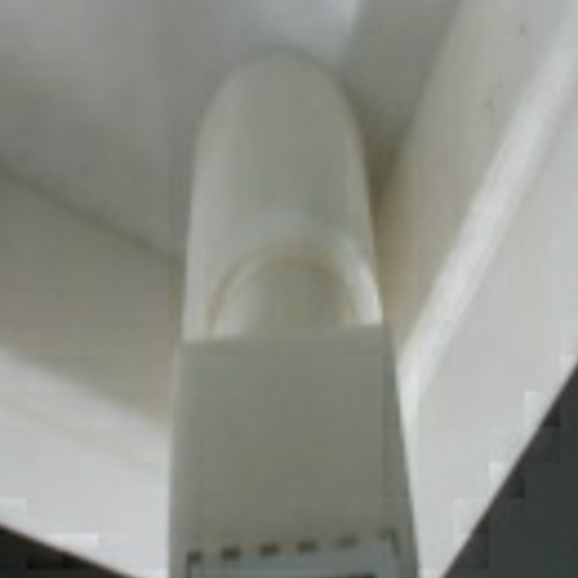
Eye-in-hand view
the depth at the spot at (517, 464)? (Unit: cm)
roughly 17.5 centimeters
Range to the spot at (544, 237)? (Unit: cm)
roughly 11.0 centimeters
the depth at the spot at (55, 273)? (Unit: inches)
roughly 5.0 inches
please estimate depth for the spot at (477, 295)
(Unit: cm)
roughly 11.4 centimeters
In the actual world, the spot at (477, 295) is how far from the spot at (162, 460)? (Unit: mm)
roughly 58 millimeters
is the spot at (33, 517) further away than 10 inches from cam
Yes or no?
no
